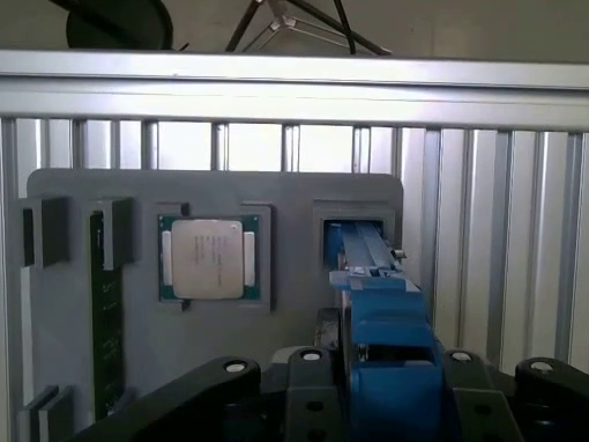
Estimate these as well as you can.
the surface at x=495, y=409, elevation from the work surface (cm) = 16.8
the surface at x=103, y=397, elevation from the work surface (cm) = 2.0
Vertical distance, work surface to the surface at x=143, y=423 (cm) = 17.1
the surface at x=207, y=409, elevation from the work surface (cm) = 15.8
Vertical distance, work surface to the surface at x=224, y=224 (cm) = 1.8
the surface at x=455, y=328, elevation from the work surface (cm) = 0.0
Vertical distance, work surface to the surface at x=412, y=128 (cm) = 0.0
